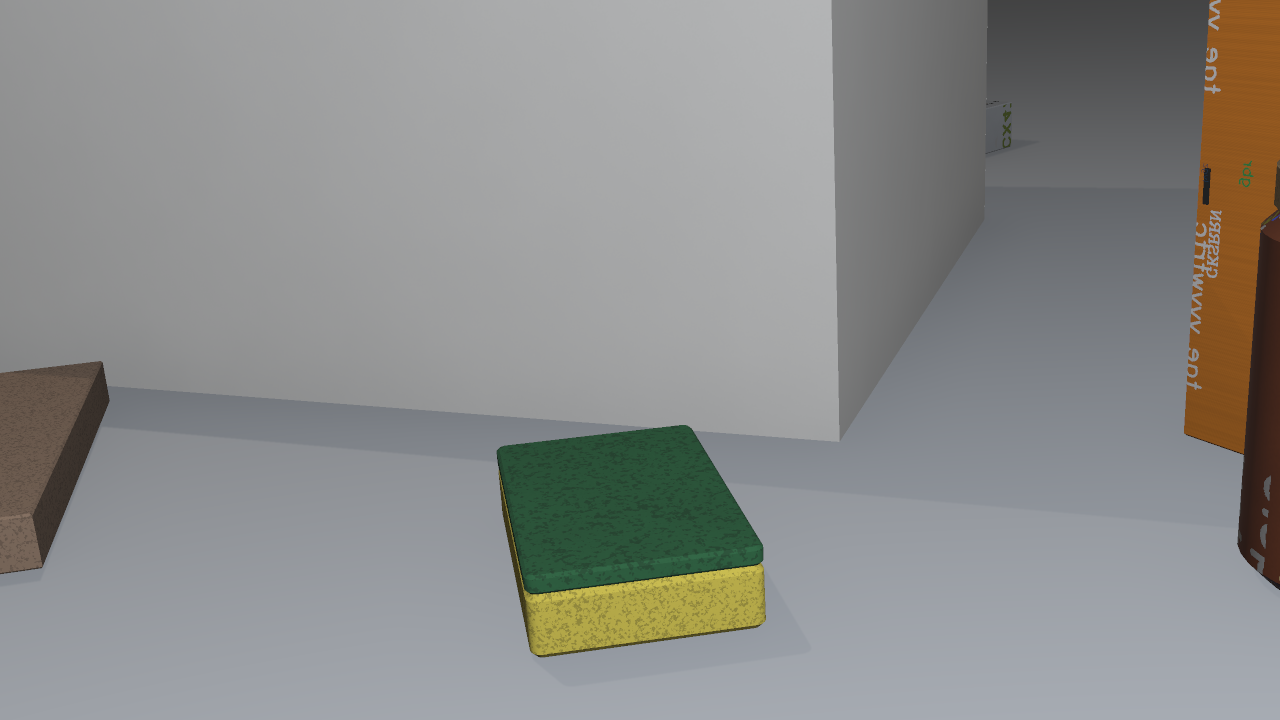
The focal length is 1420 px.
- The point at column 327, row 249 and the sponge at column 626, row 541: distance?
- 0.255 meters
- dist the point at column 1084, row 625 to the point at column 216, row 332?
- 0.407 meters
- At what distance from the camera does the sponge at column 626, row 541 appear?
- 0.410 meters
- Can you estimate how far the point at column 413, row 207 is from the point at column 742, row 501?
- 0.192 meters
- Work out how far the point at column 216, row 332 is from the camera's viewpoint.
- 0.641 meters
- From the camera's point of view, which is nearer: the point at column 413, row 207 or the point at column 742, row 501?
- the point at column 742, row 501
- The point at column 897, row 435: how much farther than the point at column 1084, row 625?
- 0.149 meters
